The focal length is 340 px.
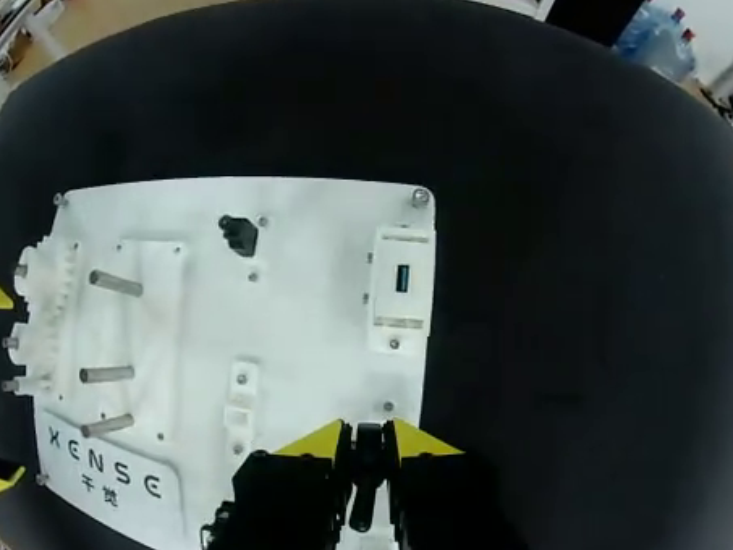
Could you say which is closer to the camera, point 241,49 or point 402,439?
point 402,439

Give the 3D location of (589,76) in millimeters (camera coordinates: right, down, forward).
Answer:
(184, -174, 208)

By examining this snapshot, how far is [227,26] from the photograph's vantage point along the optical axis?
0.230 m

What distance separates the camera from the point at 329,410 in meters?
0.158

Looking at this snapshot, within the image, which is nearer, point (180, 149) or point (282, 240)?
point (282, 240)

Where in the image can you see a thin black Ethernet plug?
(364, 481)

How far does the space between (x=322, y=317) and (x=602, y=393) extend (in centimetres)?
16.8

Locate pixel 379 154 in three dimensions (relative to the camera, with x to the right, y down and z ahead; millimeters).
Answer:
(7, -71, 193)

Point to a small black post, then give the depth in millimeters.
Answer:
(237, 232), 141 millimeters

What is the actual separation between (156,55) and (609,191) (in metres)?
0.395

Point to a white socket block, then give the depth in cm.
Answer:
(402, 287), 15.0 cm

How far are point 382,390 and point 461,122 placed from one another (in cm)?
16.7

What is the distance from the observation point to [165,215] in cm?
18.5

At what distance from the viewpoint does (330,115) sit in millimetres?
200

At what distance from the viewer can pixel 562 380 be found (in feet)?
0.531

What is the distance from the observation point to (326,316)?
0.552 feet

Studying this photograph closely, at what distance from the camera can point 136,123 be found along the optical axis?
0.687 feet

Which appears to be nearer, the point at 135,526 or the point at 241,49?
the point at 135,526

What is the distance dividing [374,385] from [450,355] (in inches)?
1.65

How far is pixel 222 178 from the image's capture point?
0.617 ft
